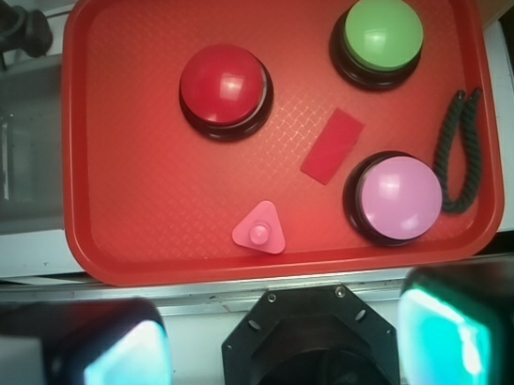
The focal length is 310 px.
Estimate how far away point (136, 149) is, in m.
0.274
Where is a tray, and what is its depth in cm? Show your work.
Pixel: (157, 193)
Edges: (63, 133), (495, 118)
Size in pixels = √((495 − 63)² + (133 − 118)²) = 432 px
True size ≈ 39.6 cm
Distance = focal length × true size / size in pixels = 310 × 39.6 / 432 = 28.4 cm
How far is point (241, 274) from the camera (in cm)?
26.4
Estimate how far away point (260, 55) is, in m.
0.283
